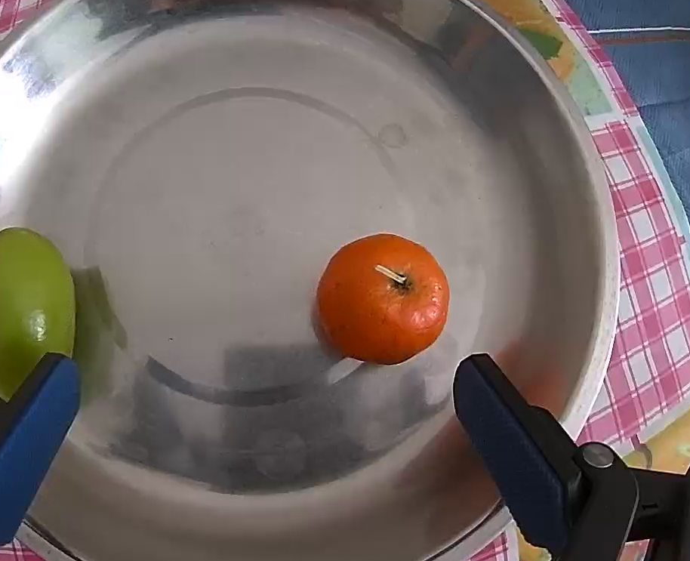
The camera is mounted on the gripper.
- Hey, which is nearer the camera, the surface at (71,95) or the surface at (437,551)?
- the surface at (437,551)
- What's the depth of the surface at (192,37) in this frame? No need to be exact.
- about 162 mm
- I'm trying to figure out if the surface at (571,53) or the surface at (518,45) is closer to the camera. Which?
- the surface at (518,45)
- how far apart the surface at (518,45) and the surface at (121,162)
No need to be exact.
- about 152 mm
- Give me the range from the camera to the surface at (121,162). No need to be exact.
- about 151 mm
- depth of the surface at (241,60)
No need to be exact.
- about 165 mm
